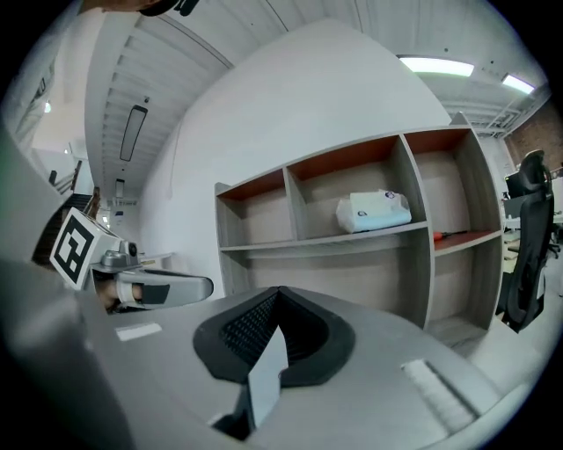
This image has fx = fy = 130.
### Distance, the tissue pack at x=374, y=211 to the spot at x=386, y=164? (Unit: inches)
About 8.2 inches.

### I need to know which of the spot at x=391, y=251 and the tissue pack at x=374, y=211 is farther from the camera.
The spot at x=391, y=251.

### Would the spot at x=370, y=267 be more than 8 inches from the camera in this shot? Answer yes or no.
Yes.

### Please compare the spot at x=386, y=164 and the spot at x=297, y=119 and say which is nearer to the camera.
The spot at x=386, y=164.

